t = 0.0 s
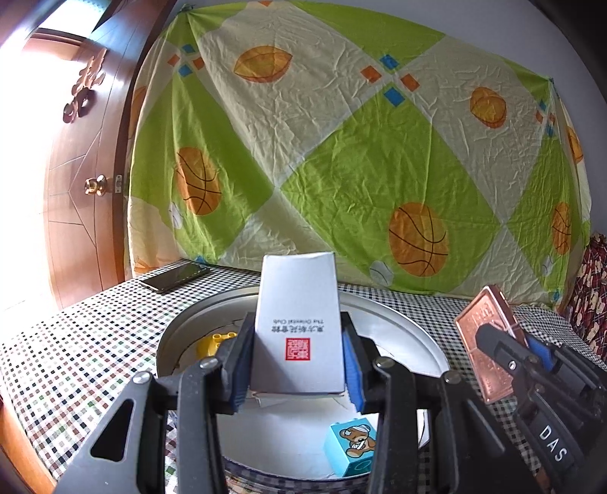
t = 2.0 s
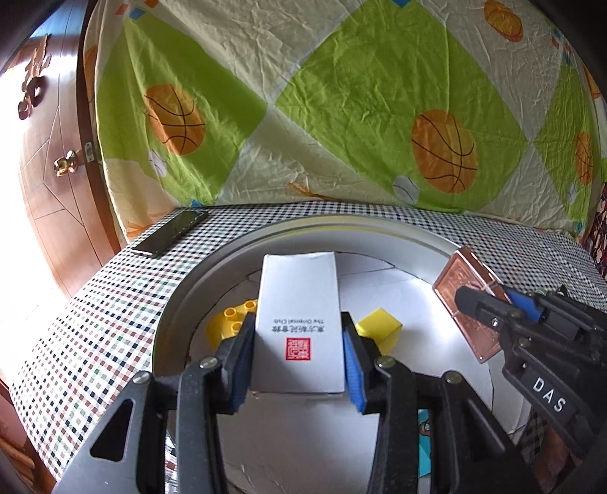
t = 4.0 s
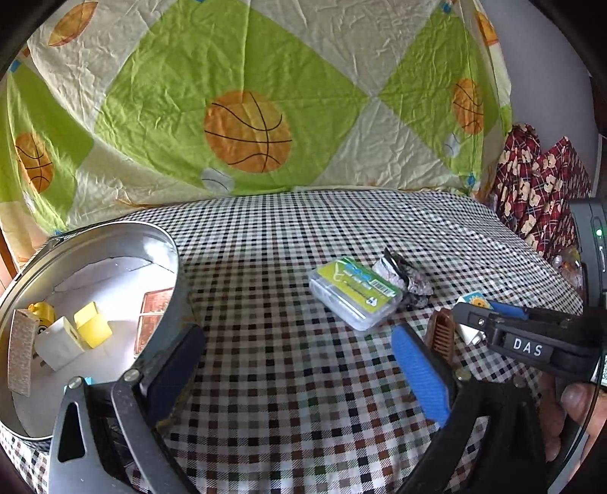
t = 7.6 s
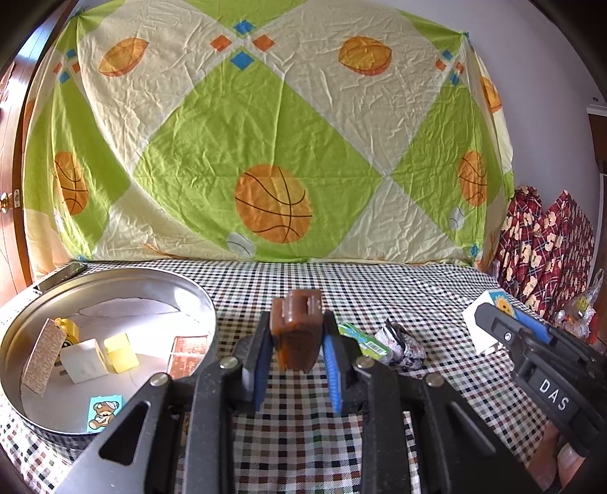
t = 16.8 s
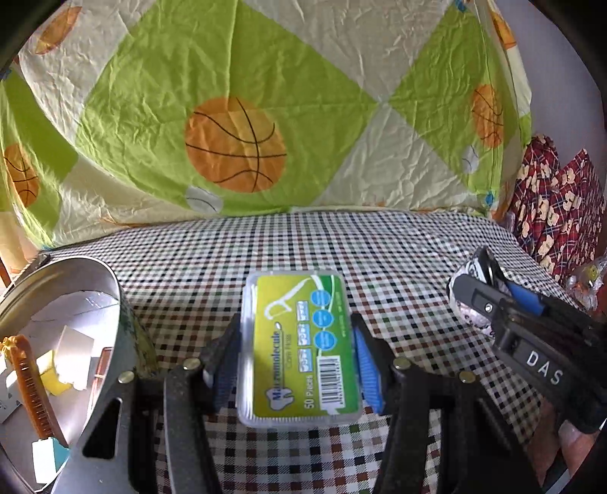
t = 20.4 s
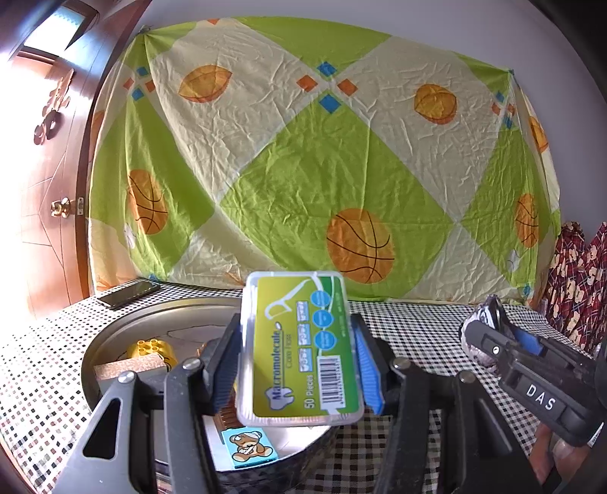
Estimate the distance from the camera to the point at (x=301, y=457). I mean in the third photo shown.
Looks like 4.0 inches.
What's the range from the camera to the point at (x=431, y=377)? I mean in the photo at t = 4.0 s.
Around 2.7 inches.
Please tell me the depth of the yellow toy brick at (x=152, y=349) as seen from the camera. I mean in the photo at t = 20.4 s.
It's roughly 7.8 inches from the lens.
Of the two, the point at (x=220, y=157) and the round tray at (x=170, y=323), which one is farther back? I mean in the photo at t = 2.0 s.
The point at (x=220, y=157) is deeper.
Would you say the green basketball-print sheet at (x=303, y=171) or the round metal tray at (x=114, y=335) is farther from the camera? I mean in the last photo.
Farther: the green basketball-print sheet
